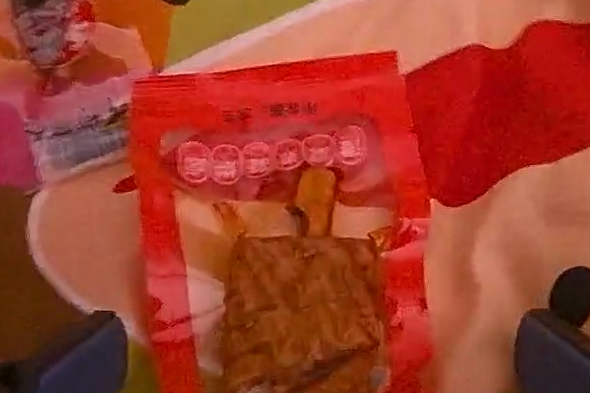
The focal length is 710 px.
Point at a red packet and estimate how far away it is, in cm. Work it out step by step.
Pixel: (285, 205)
Edges: (150, 304), (423, 276)
Apparent size = √((423 - 150)² + (304 - 276)²) = 274 px
Real size ≈ 6.6 cm
Depth = focal length × real size / apparent size = 710 × 6.6 / 274 = 17.1 cm
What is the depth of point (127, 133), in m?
0.204
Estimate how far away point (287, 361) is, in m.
0.150
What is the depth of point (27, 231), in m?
0.185
